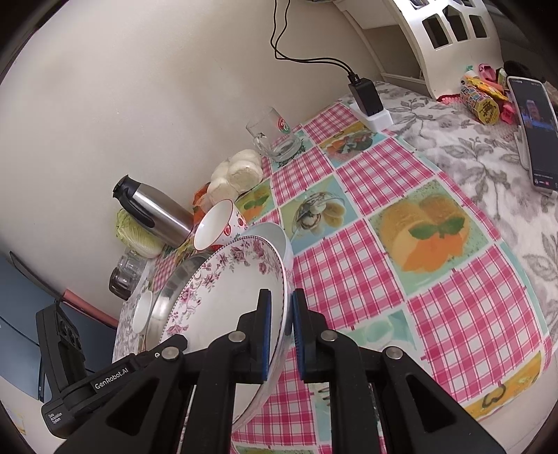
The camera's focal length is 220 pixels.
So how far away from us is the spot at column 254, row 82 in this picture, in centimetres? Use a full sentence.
The spot at column 254, row 82 has a depth from the camera of 48.8 cm.
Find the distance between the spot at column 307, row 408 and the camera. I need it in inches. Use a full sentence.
The spot at column 307, row 408 is at a depth of 6.9 in.
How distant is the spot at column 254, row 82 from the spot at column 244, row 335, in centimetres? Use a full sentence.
distance from the spot at column 244, row 335 to the spot at column 254, row 82 is roughly 64.0 cm
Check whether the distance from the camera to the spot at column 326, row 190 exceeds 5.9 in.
Yes.
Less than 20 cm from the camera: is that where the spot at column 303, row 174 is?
No.
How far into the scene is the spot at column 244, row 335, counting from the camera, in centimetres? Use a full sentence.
The camera is separated from the spot at column 244, row 335 by 7.9 cm.
